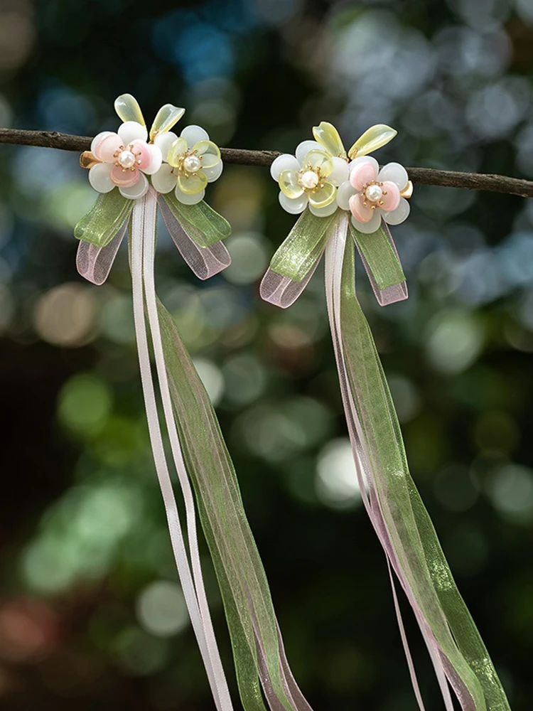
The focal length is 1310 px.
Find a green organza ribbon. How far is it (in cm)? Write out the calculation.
Position in the image: (104, 219)
Edges: (82, 241), (124, 198)
Apparent size = √((124 - 82)² + (241 - 198)²) = 60 px
Real size ≈ 2.1 cm
Distance = focal length · real size / apparent size = 1310 · 2.1 / 60 = 45.9 cm
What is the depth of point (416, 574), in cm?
45.1
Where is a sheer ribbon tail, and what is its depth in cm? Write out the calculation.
Position in the image: (381, 264)
Edges: (350, 220), (396, 301)
Apparent size = √((396 - 350)² + (301 - 220)²) = 93 px
Real size ≈ 3.2 cm
Distance = focal length · real size / apparent size = 1310 · 3.2 / 93 = 45.1 cm
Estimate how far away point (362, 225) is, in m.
0.456
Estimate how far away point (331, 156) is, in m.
0.456
